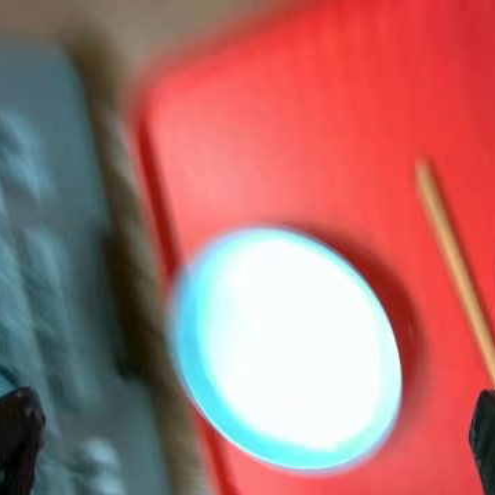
Compared with the jaws, is the chopstick on the left or the right?
=> right
How far forward of the tool tip is the chopstick, along the tool axis, in m? Just the number.
=> 0.194
